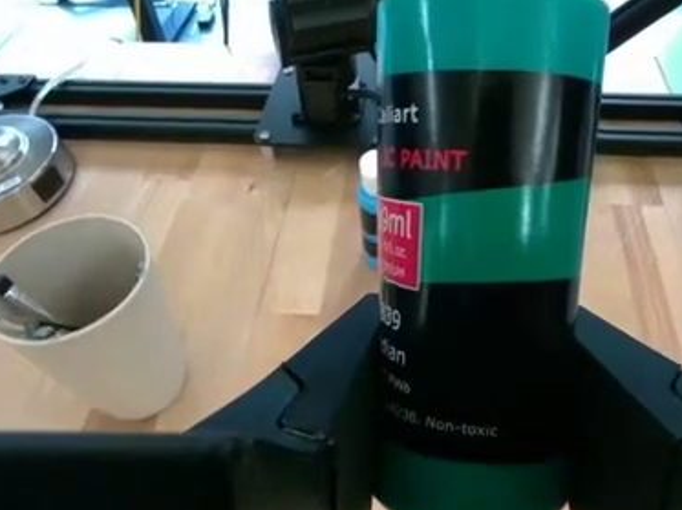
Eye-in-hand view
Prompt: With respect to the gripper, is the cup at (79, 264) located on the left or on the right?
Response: Left.

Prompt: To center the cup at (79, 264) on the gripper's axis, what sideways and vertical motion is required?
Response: 201mm left, then 89mm down.

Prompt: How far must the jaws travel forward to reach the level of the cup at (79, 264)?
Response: Around 217mm.

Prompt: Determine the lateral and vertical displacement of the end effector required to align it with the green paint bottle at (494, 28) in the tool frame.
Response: 1mm right, then 52mm up.

